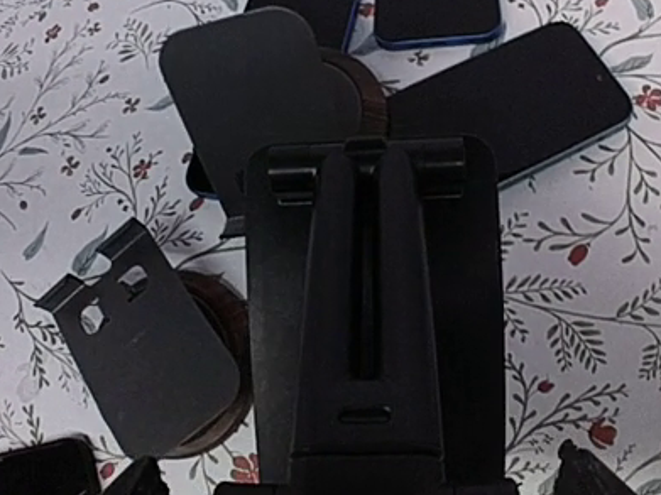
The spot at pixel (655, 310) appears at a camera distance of 22.2 cm.
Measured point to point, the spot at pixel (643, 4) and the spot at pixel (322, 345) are 28.8 cm apart.
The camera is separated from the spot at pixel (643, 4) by 27.0 cm.
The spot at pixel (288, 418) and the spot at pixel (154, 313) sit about 12.4 cm from each other.
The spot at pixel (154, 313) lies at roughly 25.3 cm from the camera.
